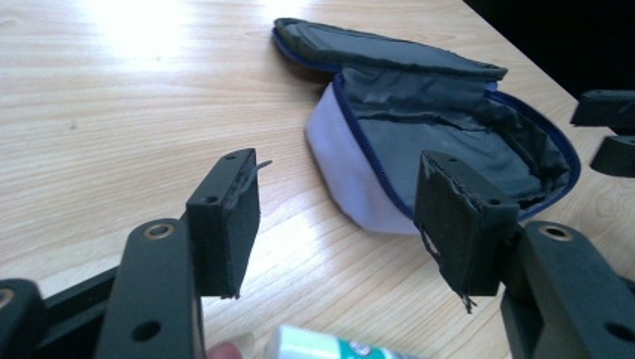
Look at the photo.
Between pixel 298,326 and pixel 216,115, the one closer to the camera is pixel 298,326.
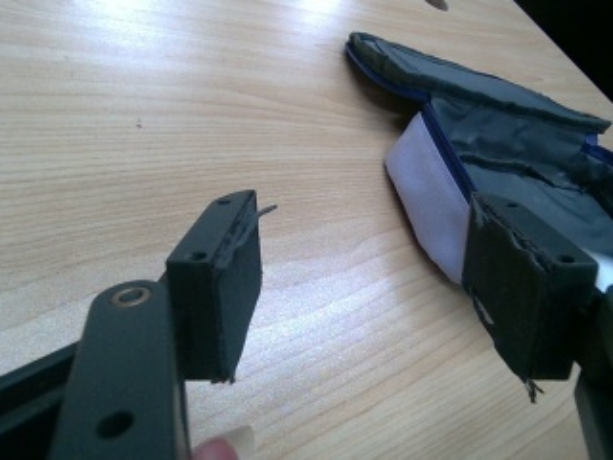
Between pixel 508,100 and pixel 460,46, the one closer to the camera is pixel 508,100.
